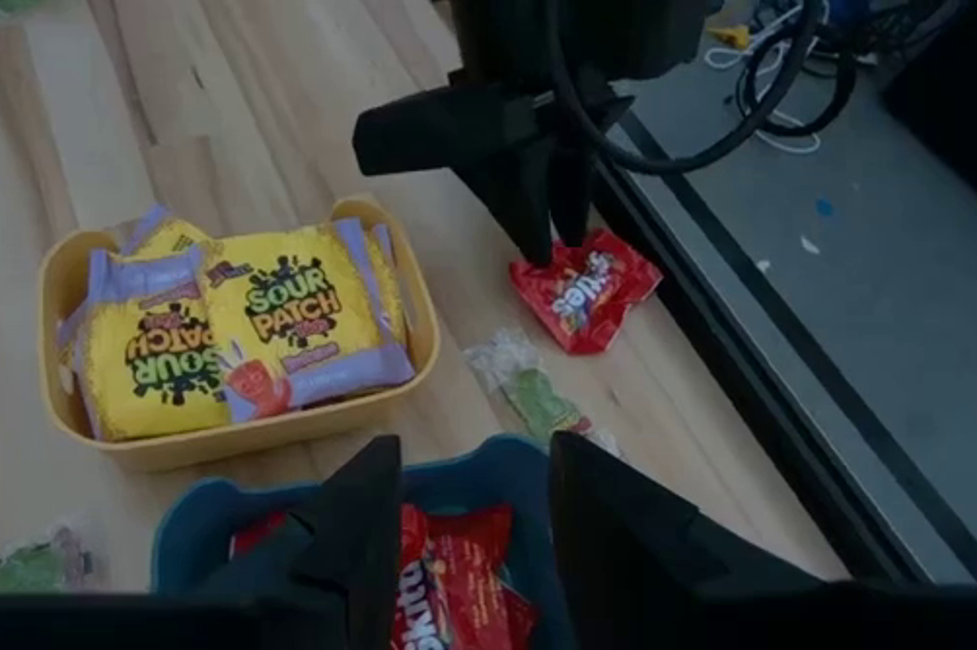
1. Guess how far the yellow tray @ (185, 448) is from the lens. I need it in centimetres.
About 24.5 centimetres
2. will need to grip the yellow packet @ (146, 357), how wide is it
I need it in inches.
About 2.0 inches
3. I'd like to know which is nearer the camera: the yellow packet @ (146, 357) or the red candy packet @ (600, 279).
The yellow packet
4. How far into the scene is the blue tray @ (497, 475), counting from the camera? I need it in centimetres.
About 26.3 centimetres
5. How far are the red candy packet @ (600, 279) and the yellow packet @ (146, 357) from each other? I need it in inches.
About 9.3 inches
